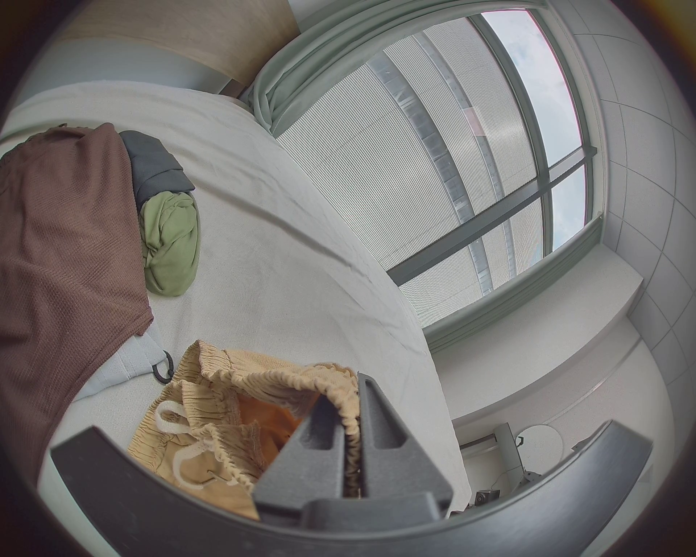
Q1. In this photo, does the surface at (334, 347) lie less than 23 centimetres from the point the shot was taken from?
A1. No

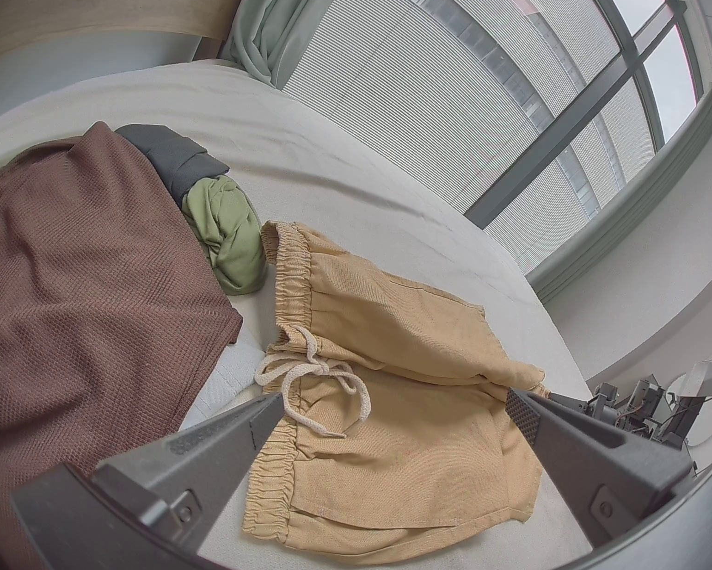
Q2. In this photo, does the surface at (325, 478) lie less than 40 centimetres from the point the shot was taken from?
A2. Yes

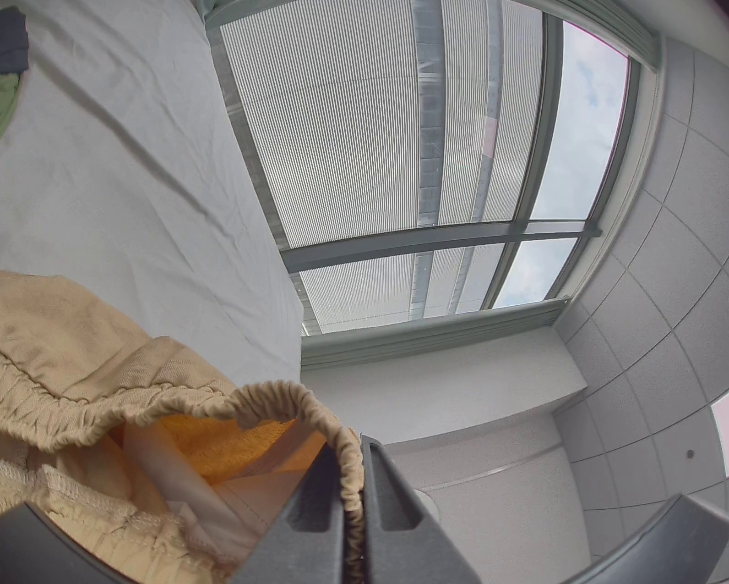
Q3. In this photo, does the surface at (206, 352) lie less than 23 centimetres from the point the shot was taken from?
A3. No

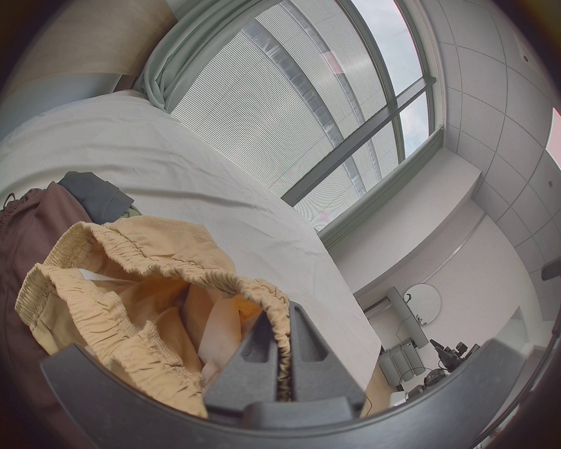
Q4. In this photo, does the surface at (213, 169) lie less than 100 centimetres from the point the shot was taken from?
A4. Yes

